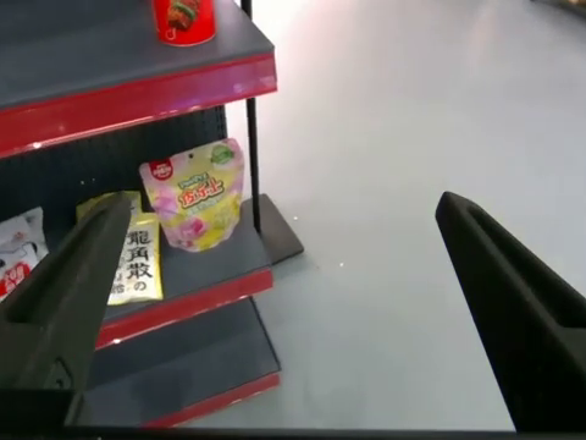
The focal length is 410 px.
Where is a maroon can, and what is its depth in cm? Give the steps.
Pixel: (184, 20)
Opposite edges: (155, 23), (214, 23)
Apparent size = 214 - 155 = 59 px
Real size ≈ 6.3 cm
Distance from the camera = focal length × real size / apparent size = 410 × 6.3 / 59 = 43.8 cm
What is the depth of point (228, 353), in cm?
109.5
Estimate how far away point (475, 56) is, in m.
2.34
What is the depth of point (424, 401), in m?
1.16
